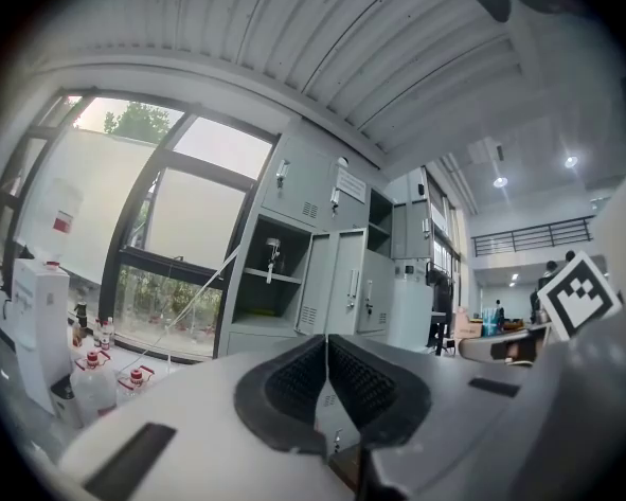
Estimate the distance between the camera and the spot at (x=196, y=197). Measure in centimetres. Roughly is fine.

117 cm.

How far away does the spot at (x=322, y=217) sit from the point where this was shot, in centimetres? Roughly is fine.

74 cm.

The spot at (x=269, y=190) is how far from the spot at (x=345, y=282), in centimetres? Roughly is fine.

48 cm.

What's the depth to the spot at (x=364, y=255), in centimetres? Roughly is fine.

52 cm.

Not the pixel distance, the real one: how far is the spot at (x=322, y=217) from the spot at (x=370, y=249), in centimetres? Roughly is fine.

63 cm.

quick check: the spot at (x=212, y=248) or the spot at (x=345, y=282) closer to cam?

The spot at (x=345, y=282).

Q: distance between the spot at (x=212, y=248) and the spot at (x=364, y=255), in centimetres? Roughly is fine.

120 cm.

